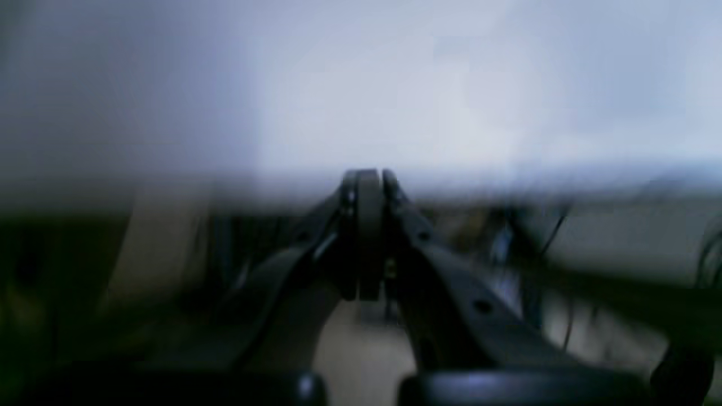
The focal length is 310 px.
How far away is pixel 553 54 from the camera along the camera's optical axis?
18.4cm

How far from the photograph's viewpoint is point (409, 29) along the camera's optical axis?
202mm

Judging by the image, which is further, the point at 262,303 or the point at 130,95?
the point at 130,95

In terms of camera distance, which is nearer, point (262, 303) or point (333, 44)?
point (262, 303)

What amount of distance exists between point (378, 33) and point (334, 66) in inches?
1.42

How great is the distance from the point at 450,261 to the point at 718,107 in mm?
213

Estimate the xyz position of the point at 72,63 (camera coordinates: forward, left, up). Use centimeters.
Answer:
(22.6, 22.2, 10.8)

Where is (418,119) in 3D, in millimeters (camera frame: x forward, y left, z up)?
(198, -33, 56)

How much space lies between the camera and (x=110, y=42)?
223 mm

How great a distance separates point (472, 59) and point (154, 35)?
22.4 cm

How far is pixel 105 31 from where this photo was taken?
22.4 centimetres

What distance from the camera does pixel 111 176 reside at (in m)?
0.217

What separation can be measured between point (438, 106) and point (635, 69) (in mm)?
115

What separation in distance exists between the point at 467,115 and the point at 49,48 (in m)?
0.316

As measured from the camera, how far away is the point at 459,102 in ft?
0.636

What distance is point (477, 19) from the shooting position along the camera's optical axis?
0.197m

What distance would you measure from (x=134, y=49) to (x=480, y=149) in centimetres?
25.4

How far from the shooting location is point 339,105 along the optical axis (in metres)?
0.204

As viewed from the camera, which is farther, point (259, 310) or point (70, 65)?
point (70, 65)

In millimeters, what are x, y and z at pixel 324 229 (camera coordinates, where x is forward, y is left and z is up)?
(88, 12, -7)

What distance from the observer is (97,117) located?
22.2 cm
